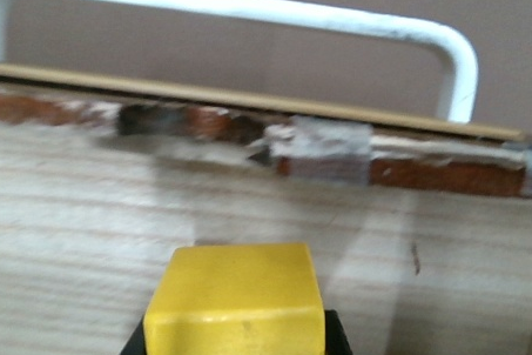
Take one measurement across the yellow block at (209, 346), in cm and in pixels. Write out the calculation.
Real span ~ 4.9 cm
Edges: (147, 349), (323, 343)
Span in the image = sqrt((323 - 147)**2 + (349 - 343)**2) = 176 px
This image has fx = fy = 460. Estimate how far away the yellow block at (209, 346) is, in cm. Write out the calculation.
Depth = focal length * real span / span in the image = 460 * 4.9 / 176 = 12.8 cm
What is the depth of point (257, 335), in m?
0.125
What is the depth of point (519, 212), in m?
0.188
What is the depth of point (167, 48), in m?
0.284
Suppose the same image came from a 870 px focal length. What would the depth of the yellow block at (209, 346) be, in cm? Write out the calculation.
Depth = focal length * real span / span in the image = 870 * 4.9 / 176 = 24.2 cm
